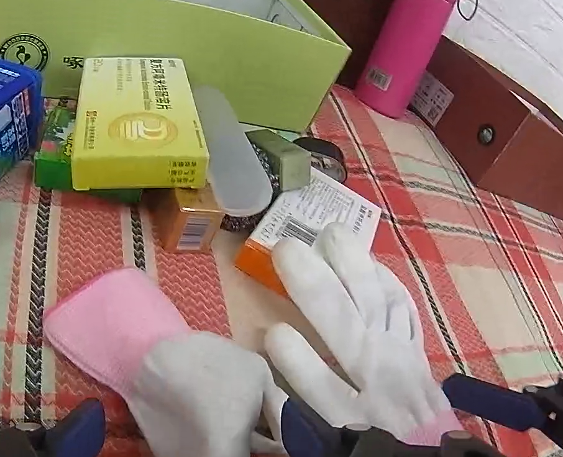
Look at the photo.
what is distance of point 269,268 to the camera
244 millimetres
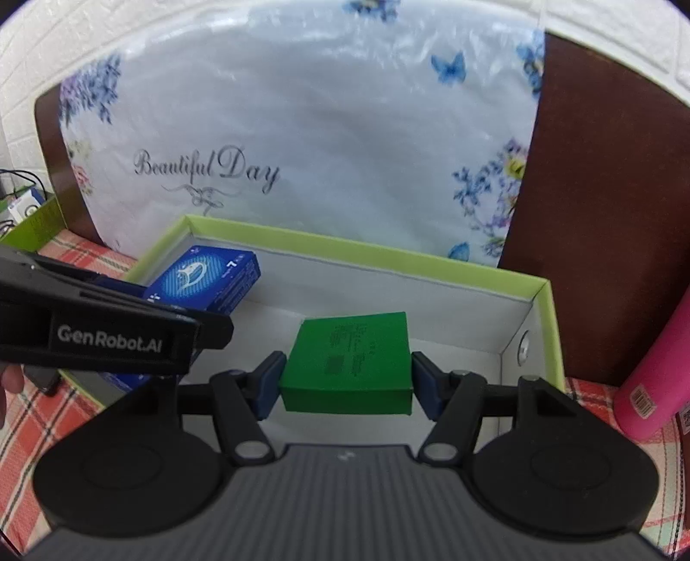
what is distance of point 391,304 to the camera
230 millimetres
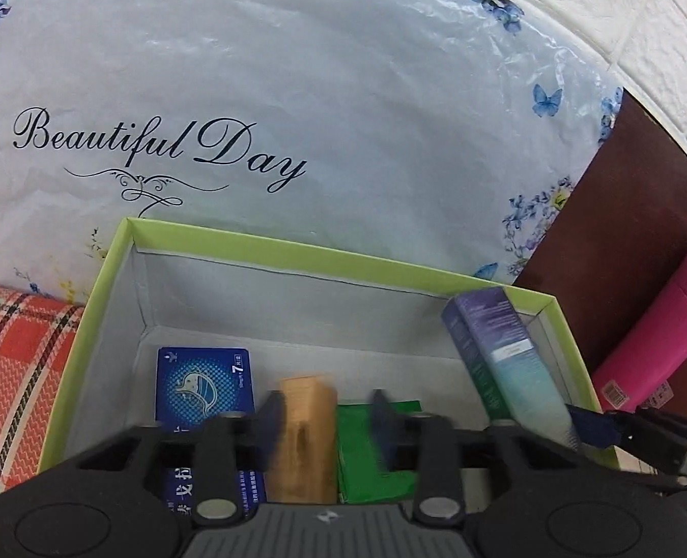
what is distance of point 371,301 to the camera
223 millimetres
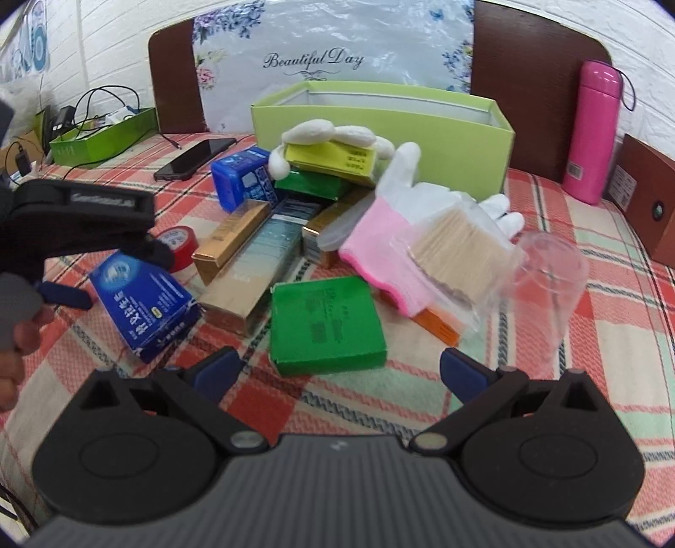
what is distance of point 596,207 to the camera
309 millimetres
